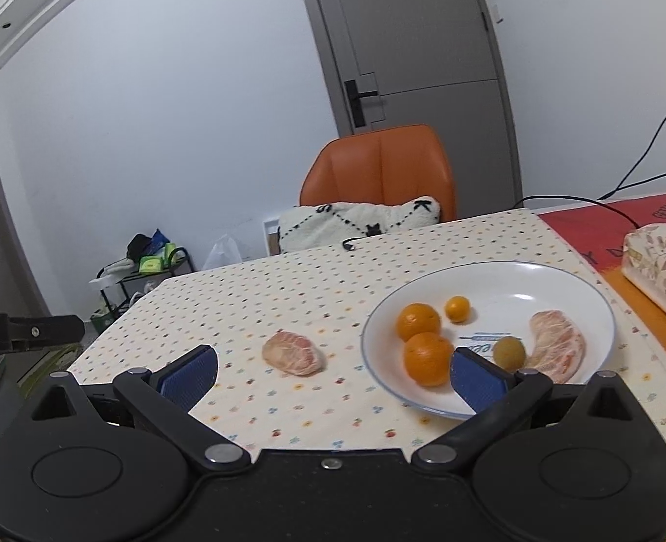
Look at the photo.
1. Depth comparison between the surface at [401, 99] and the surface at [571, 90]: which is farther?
The surface at [401, 99].
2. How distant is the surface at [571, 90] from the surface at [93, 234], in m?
2.71 m.
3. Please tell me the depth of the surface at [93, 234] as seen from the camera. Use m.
2.06 m.
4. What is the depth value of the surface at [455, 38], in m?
1.44 m.
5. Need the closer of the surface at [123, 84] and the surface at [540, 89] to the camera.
The surface at [540, 89].
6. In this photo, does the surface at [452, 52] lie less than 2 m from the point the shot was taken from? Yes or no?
Yes.
